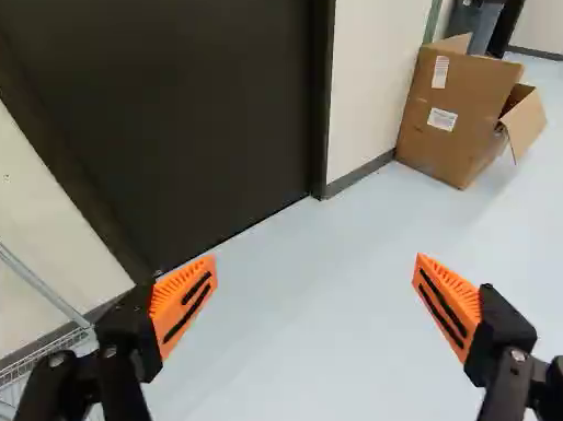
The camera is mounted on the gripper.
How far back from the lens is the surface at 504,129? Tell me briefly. Looks like 119.6 cm.
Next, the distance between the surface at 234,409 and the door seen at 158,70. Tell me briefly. roughly 102.6 cm
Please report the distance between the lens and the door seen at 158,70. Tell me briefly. Close to 77.4 cm.
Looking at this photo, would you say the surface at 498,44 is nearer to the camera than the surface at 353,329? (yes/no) No
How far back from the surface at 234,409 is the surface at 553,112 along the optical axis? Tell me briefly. Something like 128.5 cm.
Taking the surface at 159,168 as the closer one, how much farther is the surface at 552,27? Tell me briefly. Close to 213.0 cm.
